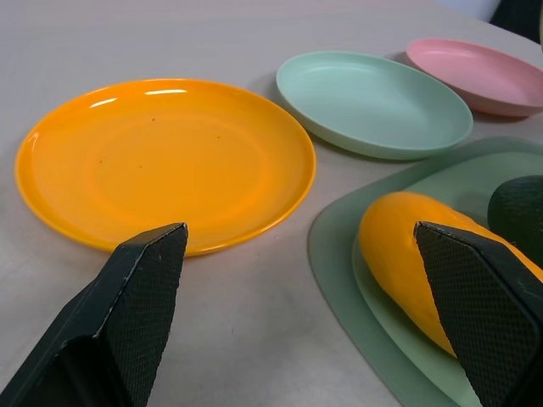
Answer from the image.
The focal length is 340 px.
### What's the depth of pixel (83, 154) in this frame in centimetres?
~23cm

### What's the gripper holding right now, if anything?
Nothing held

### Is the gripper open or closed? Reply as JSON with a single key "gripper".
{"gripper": "open"}

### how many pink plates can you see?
just one

